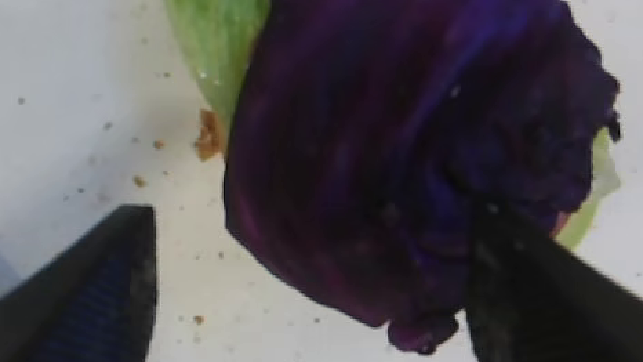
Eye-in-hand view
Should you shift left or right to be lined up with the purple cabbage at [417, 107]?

Right, that's it.

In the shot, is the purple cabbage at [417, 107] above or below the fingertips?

In the shot, the purple cabbage at [417, 107] is above the fingertips.

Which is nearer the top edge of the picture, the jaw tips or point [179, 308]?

The jaw tips are closer to the top edge than point [179, 308].

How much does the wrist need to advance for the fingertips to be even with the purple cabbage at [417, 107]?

0.6 inches.

